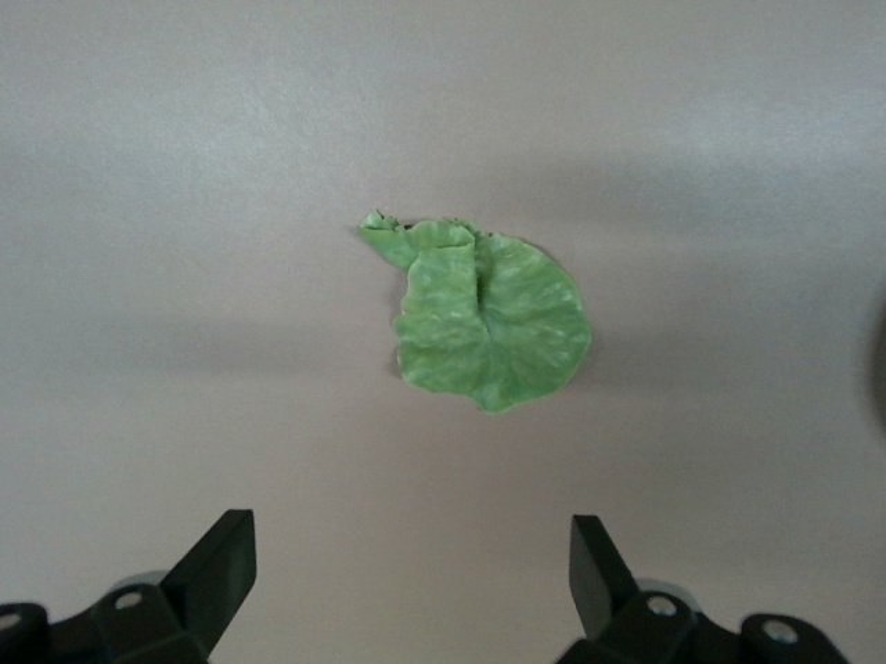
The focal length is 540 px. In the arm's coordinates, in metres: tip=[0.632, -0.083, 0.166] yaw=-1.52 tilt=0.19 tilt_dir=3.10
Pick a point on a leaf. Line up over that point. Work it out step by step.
Leaf: at (493, 331)
Where the gripper would land: (433, 371)
Error right in the image ≈ 0.035 m
Error up in the image ≈ 0.023 m
Image right, in the arm's axes = (cos(yaw), sin(yaw)) = (cos(-1.52), sin(-1.52)) = (0.051, -0.999)
Image up, in the arm's axes = (-sin(yaw), cos(yaw)) = (0.999, 0.051)
Move = error right · image right + error up · image up = 0.035 · (0.051, -0.999) + 0.023 · (0.999, 0.051) = (0.025, -0.034) m
Goal = tip + move = (0.632, -0.083) + (0.025, -0.034) = (0.657, -0.117) m
Length of the move = √(0.025² + (-0.034)²) = 0.042 m
Lined up already (within 0.02 m)? 0.042 ≥ 0.02, so no
